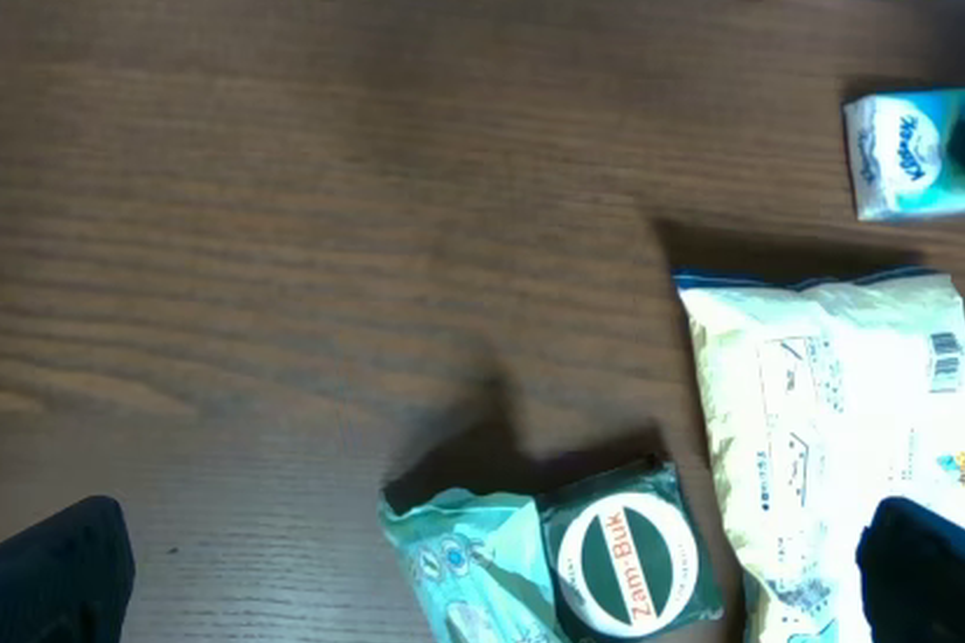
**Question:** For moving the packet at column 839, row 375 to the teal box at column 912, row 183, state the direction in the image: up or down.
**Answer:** Up

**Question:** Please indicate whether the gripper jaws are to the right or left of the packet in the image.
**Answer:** Left

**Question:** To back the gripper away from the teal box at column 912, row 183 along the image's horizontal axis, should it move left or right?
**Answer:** Left

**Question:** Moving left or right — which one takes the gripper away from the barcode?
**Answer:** Left

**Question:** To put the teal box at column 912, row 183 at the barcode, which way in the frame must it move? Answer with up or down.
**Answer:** Down

